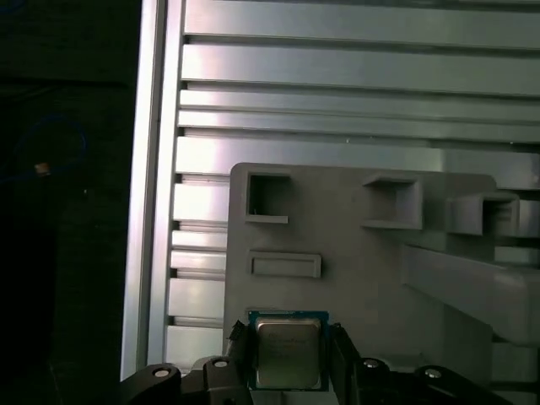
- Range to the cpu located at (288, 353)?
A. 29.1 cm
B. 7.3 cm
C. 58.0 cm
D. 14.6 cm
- D
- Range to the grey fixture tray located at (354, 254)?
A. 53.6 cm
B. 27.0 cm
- B
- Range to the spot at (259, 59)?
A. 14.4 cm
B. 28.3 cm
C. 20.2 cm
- B
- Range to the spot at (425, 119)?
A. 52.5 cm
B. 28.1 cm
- B
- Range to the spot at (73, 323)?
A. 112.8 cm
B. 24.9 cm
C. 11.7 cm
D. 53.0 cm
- A
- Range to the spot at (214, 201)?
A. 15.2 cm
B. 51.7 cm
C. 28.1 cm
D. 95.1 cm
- C
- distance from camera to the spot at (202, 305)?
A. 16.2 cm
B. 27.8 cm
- B
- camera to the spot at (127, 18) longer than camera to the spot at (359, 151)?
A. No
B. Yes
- B
